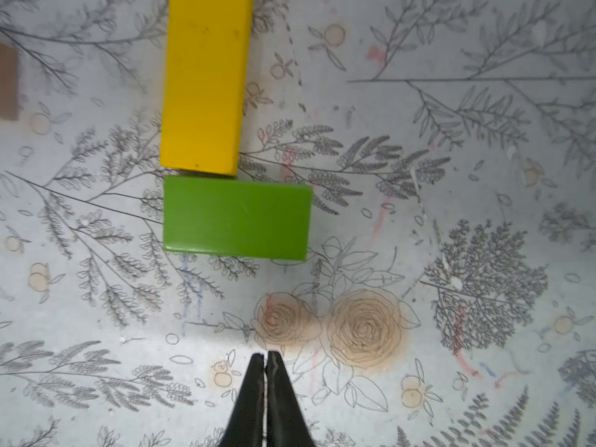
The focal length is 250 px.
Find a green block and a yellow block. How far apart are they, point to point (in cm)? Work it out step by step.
Green block: at (229, 218), depth ~ 10.1 cm
Yellow block: at (209, 27), depth ~ 9.3 cm
Offset in the image plane ~ 6.6 cm
Depth offset = 10.1 - 9.3 = 0.8 cm
Distance = sqrt(offset in the image plane**2 + depth offset**2) = sqrt(6.6**2 + 0.8**2) = 6.6 cm
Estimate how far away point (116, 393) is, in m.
0.129
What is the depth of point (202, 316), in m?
0.123
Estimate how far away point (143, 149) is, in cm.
11.3
